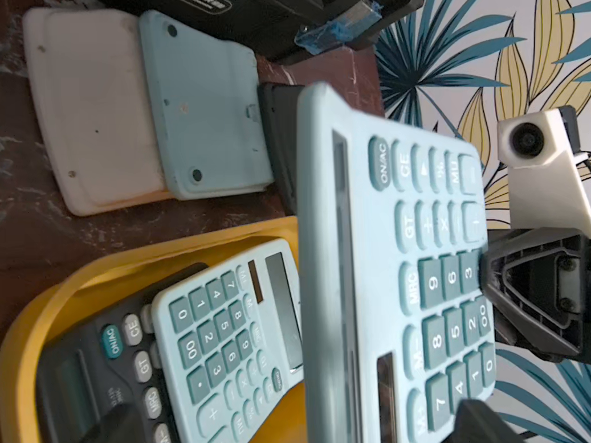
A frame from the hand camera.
| forward end effector travel left to the blue face-down calculator at (200, 102) | 21.0 centimetres |
| forward end effector travel left to the white face-down calculator at (89, 109) | 16.9 centimetres |
| hand lateral shift for the white face-down calculator at (89, 109) | left: 12.6 centimetres |
